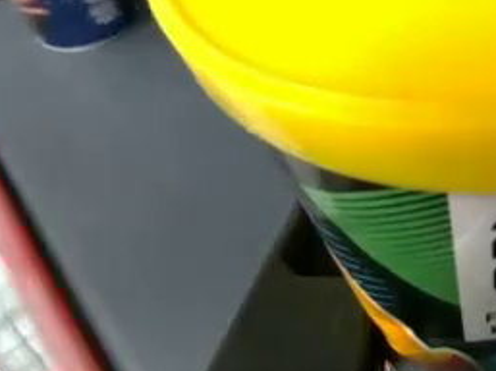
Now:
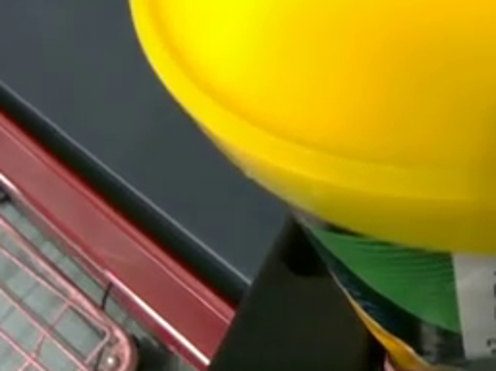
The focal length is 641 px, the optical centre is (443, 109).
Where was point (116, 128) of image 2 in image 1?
[80, 213]
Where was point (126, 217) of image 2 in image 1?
[66, 296]
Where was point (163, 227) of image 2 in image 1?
[88, 312]
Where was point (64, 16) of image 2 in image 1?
[74, 101]
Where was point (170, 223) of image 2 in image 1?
[94, 311]
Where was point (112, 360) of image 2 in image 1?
out of view
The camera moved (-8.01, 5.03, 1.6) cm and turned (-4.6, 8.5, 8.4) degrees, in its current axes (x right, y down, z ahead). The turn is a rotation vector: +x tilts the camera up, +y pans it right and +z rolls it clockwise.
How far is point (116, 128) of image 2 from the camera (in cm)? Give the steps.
In image 1: (80, 213)
Lens distortion: small
With the camera's turn undone = (80, 213) rotated by (4.6, -8.5, -8.4) degrees = (-34, 232)
Disparity in x = -34 - 116 = -150 px
Pixels from centre = -34 - 443 = -477 px
Depth = (focal length * move right - pixels from centre * move ahead) / disparity = (641 * (-8.01) - (-477) * 1.6) / (-150) = (-5134.41 - (-763.2)) / (-150) = -4371.21 / (-150) = 29.1 cm
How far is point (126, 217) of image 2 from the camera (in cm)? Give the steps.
In image 1: (66, 296)
Lens distortion: small
With the camera's turn undone = (66, 296) rotated by (4.6, -8.5, -8.4) degrees = (-31, 321)
Disparity in x = -31 - 126 = -157 px
Pixels from centre = -31 - 443 = -474 px
Depth = (focal length * move right - pixels from centre * move ahead) / disparity = (641 * (-8.01) - (-474) * 1.6) / (-157) = (-5134.41 - (-758.4)) / (-157) = -4376.01 / (-157) = 27.9 cm
